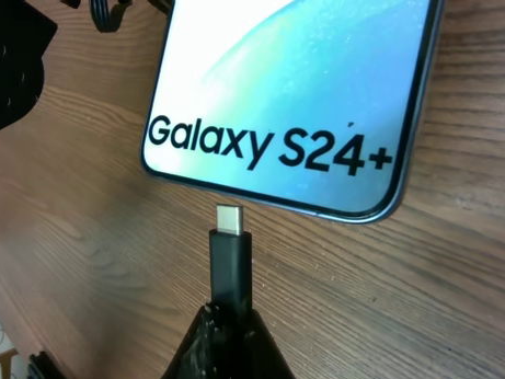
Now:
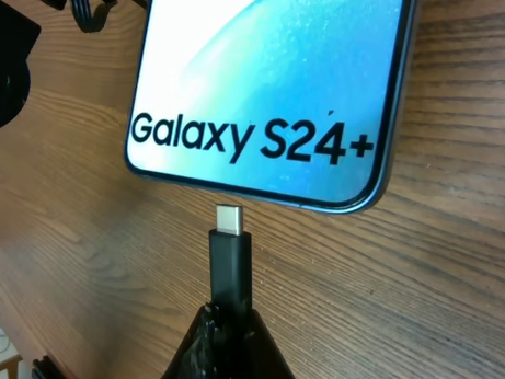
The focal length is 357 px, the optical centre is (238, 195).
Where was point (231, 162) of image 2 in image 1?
[249, 168]
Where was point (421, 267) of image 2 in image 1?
[424, 276]
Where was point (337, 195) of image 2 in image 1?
[354, 205]
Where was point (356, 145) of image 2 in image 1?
[375, 157]
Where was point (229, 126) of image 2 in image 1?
[248, 133]
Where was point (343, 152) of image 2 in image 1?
[362, 164]
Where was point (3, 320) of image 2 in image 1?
[1, 315]
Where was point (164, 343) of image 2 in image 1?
[164, 343]
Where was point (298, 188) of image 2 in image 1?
[316, 196]
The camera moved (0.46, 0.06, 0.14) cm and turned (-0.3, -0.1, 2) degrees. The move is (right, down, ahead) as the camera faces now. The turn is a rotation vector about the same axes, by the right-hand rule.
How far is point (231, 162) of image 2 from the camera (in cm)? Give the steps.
Match in image 1: (249, 168)
Lens distortion: small
Corrected for the turn = (249, 168) rotated by (0.3, 0.1, -2) degrees = (249, 166)
Parallax in x = 249 - 231 = 18 px
Pixels from centre = 249 - 238 = 11 px
Depth = (focal length * move right - pixels from centre * move ahead) / parallax = (357 * 0.46 - 11 * 0.14) / 18 = (164.22 - 1.54) / 18 = 162.68 / 18 = 9.0 cm
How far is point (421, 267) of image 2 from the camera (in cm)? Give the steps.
Match in image 1: (424, 276)
Lens distortion: small
Corrected for the turn = (424, 276) rotated by (0.3, 0.1, -2) degrees = (427, 268)
Parallax in x = 427 - 421 = 6 px, too small to triangulate
Depth ≈ 19.6 cm
